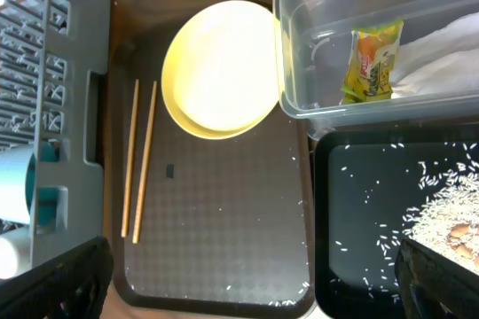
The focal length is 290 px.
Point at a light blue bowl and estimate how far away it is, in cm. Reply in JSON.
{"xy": [9, 181], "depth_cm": 35.5}
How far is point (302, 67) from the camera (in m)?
0.325
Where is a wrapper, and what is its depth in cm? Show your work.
Position in the image: (372, 58)
Edges: (349, 58), (393, 65)
Size in pixels = sqrt((393 - 349)^2 + (65 - 58)^2) = 45 px
Physical size ≈ 4.2 cm
Distance = focal length * physical size / size in pixels = 290 * 4.2 / 45 = 27.1 cm
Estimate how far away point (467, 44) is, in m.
0.274
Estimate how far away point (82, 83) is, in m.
0.435
